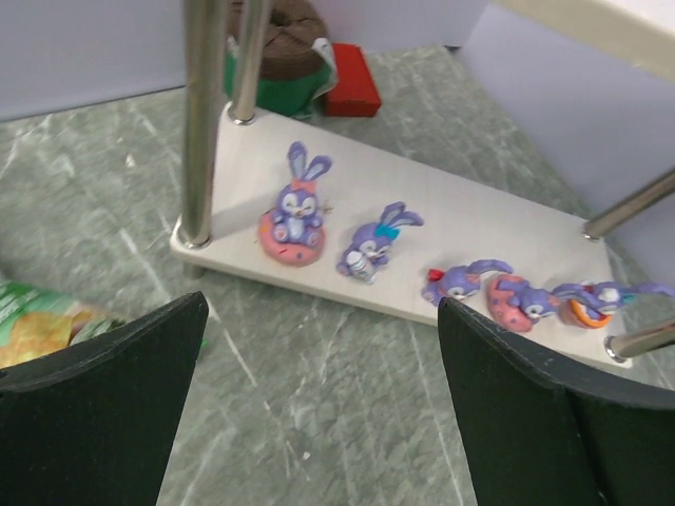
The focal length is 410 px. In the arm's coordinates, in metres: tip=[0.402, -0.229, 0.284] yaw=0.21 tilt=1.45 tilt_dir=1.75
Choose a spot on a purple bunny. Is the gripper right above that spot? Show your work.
Purple bunny: pixel (603, 299)
Where the gripper would land: (241, 426)
Offset right in the image ≈ 0.310 m
Offset up in the image ≈ 0.111 m
Image right, in the arm's axes = (cos(yaw), sin(yaw)) = (cos(0.21), sin(0.21)) = (0.978, 0.208)
Image up, in the arm's axes = (-sin(yaw), cos(yaw)) = (-0.208, 0.978)
Move = offset right × image right + offset up × image up = 0.310 × (0.978, 0.208) + 0.111 × (-0.208, 0.978) = (0.280, 0.173) m
Target = tip + move = (0.402, -0.229) + (0.280, 0.173) = (0.682, -0.056) m
Length of the move = √(0.280² + 0.173²) = 0.329 m
Lined up (within 0.02 m)? 0.329 ≥ 0.02, so no
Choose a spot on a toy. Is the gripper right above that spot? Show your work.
Toy: pixel (366, 253)
Where the gripper would land: (241, 426)
Offset right in the image ≈ 0.081 m
Offset up in the image ≈ 0.134 m
Image right, in the arm's axes = (cos(yaw), sin(yaw)) = (cos(0.21), sin(0.21)) = (0.978, 0.208)
Image up, in the arm's axes = (-sin(yaw), cos(yaw)) = (-0.208, 0.978)
Move = offset right × image right + offset up × image up = 0.081 × (0.978, 0.208) + 0.134 × (-0.208, 0.978) = (0.051, 0.148) m
Target = tip + move = (0.402, -0.229) + (0.051, 0.148) = (0.453, -0.081) m
Length of the move = √(0.051² + 0.148²) = 0.157 m
Lined up (within 0.02 m)? 0.157 ≥ 0.02, so no
